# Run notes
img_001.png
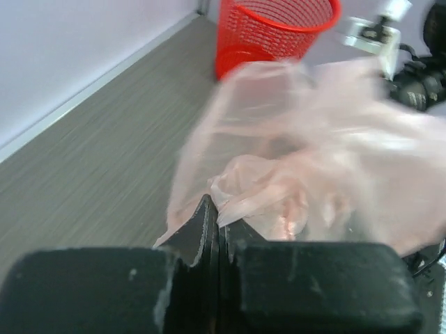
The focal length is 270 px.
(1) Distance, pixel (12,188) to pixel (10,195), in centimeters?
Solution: 1.2
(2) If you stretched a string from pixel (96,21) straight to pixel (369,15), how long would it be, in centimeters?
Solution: 59.2
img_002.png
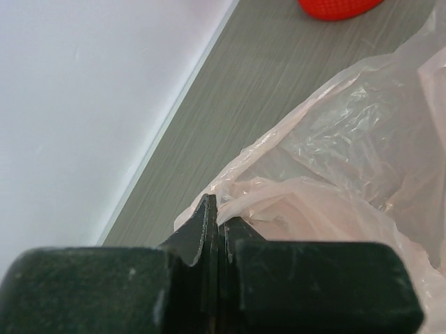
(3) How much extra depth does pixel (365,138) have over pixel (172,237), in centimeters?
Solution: 30.1
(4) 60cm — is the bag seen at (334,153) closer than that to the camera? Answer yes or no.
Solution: Yes.
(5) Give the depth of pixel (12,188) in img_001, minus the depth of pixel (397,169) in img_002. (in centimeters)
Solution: 10.0
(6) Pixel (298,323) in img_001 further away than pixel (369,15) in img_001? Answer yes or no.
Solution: No.
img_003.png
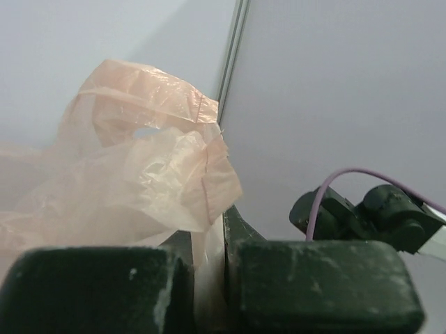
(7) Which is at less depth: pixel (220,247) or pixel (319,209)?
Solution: pixel (220,247)
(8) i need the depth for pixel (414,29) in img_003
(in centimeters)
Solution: 62.4
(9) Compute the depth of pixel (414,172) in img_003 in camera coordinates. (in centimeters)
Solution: 69.4
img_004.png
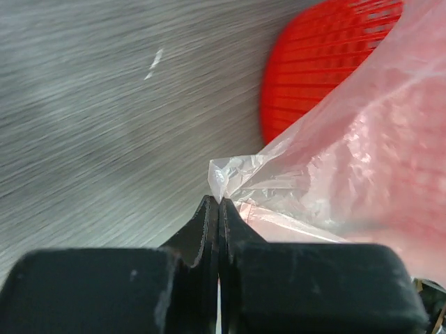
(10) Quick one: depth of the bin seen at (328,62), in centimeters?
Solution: 19.6
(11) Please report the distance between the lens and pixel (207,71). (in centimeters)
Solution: 20.2
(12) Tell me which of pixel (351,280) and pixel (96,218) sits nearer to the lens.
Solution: pixel (351,280)
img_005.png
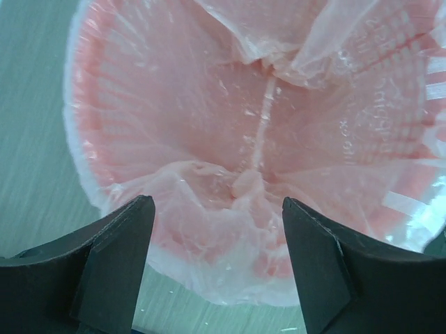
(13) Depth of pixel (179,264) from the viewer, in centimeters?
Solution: 16.8
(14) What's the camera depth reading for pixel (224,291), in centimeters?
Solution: 17.0
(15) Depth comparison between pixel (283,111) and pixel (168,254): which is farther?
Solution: pixel (283,111)
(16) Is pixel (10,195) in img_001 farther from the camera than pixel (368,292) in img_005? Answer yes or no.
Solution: Yes.
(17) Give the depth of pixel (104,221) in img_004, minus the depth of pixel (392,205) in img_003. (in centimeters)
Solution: -16.8
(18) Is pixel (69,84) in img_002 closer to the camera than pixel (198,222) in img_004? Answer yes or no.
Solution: No.
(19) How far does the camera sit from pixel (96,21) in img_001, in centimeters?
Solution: 53.3
